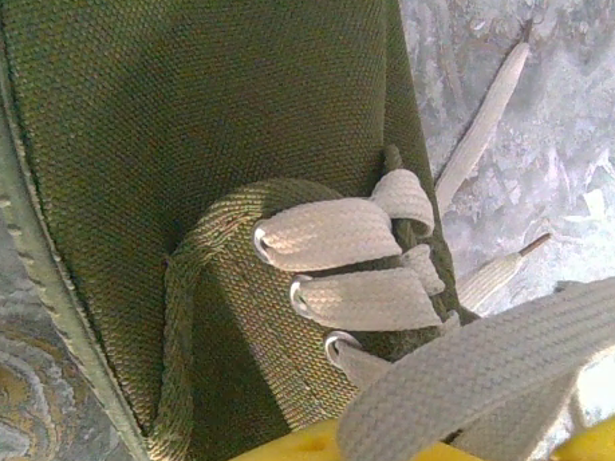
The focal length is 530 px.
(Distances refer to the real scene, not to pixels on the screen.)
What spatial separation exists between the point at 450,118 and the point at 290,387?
146mm

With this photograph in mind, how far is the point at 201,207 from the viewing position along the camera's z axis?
0.10 m

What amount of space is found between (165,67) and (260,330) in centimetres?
5.0

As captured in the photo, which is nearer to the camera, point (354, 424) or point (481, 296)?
point (354, 424)

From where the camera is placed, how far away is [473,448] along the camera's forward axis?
78 millimetres

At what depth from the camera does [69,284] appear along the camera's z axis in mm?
84

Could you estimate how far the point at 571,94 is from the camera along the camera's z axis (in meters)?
0.29

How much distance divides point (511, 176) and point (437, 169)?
0.06m

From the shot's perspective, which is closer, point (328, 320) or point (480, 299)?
point (328, 320)

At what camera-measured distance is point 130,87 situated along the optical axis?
9.0 centimetres

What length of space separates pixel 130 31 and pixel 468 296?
0.574ft

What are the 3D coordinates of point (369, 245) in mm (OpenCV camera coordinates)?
(10, 2, 84)

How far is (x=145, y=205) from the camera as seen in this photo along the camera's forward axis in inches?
3.67

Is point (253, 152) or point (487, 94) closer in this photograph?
point (253, 152)

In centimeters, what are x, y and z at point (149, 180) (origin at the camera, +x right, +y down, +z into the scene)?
(-2.8, -0.9, 9.4)

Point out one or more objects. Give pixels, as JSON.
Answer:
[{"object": "flat white lace strand", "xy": [504, 355]}]

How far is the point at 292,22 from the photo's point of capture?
0.347 feet

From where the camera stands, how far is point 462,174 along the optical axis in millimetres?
217
